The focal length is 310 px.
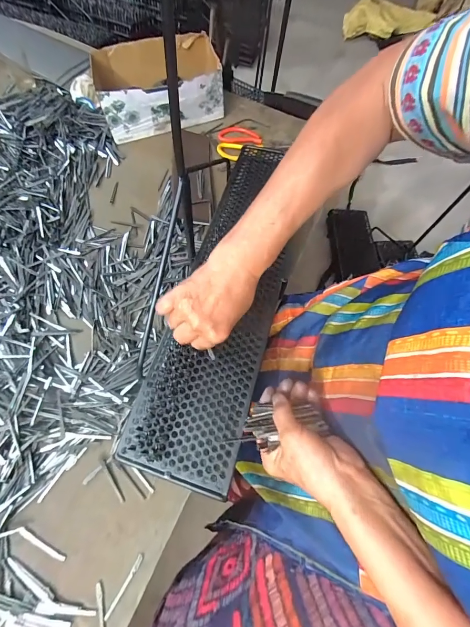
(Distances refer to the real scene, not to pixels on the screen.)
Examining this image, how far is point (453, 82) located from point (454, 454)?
10.09 inches

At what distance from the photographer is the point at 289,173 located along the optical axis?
0.999 ft

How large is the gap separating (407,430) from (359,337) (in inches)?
4.95

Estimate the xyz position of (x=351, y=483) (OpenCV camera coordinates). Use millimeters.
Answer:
(102, 148, 296)

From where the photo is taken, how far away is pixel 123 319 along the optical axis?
1.726 feet

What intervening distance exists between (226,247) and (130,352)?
0.256 metres

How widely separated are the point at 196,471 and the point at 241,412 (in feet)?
0.283

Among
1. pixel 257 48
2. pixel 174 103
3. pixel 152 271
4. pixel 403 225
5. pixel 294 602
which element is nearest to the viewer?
pixel 174 103

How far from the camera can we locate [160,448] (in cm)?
39.1

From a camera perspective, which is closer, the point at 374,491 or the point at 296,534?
the point at 374,491

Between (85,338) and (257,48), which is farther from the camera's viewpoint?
(257,48)

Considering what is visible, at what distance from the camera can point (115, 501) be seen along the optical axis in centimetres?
42.4

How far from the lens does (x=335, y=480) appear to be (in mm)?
295

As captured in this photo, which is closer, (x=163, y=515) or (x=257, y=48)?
(x=163, y=515)

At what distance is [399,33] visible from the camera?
155.4 centimetres

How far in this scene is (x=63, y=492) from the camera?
1.384ft

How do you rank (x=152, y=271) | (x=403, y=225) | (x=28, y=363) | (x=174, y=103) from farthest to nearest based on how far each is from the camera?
1. (x=403, y=225)
2. (x=152, y=271)
3. (x=28, y=363)
4. (x=174, y=103)

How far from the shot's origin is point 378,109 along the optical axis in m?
0.277

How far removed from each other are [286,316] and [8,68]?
101.9cm

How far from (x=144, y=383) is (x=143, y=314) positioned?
0.149 meters

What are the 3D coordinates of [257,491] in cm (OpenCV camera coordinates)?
(2.9, 24.3, 45.4)

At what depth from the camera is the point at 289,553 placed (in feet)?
1.261

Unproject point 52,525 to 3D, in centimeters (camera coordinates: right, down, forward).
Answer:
(-23.7, 27.0, 40.8)
